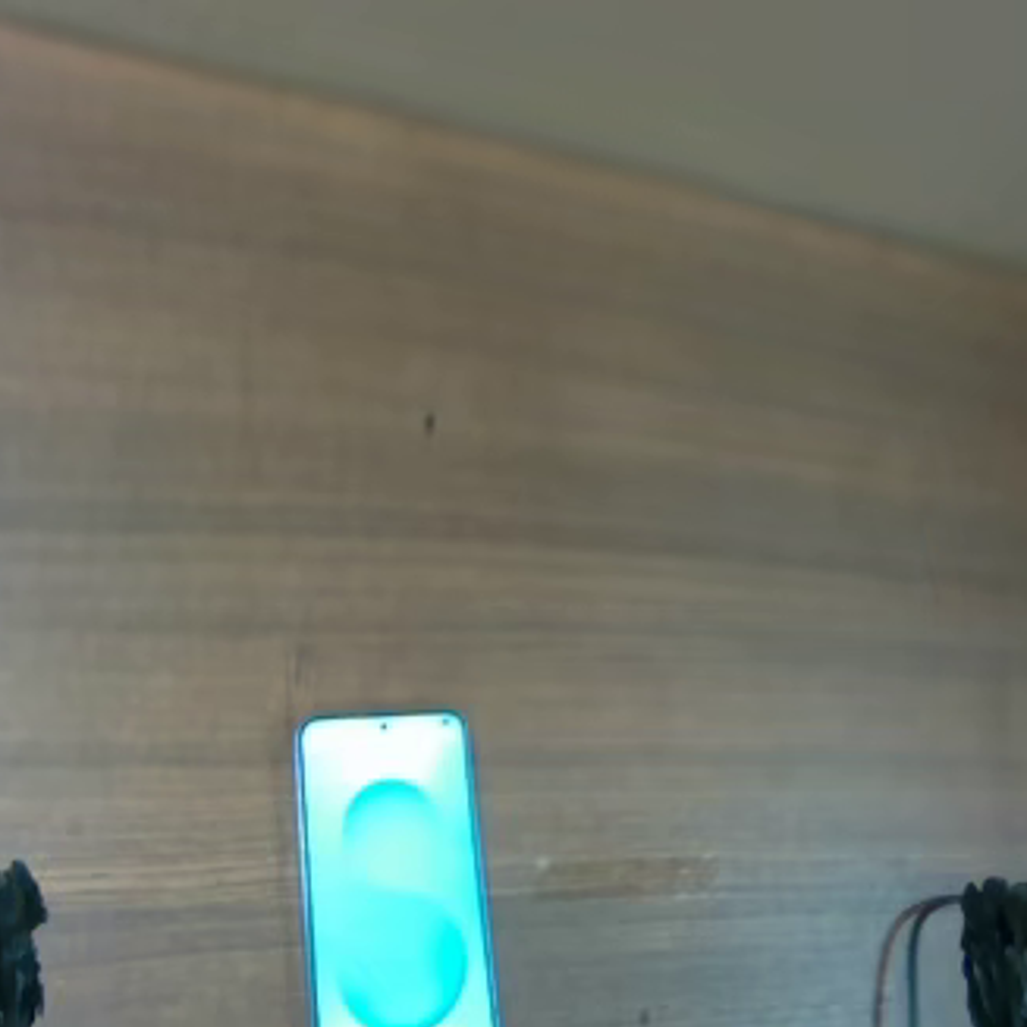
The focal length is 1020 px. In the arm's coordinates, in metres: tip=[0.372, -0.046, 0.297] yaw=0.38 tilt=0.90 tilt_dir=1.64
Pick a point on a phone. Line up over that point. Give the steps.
Phone: pixel (397, 906)
Where the gripper would land: (208, 964)
Gap right in the picture ~ 0.066 m
Gap up in the picture ~ 0.022 m
Picture right, in the arm's axes = (cos(yaw), sin(yaw)) = (cos(0.38), sin(0.38)) = (0.929, 0.371)
Picture up, in the arm's axes = (-sin(yaw), cos(yaw)) = (-0.371, 0.929)
Move = gap right * picture right + gap up * picture up = 0.066 * (0.929, 0.371) + 0.022 * (-0.371, 0.929) = (0.053, 0.045) m
New position = tip + move = (0.372, -0.046) + (0.053, 0.045) = (0.425, -0.001) m
Length of the move = sqrt(0.053**2 + 0.045**2) = 0.070 m
Lined up to begin with (within 0.02 m)? 0.070 >= 0.02, so no
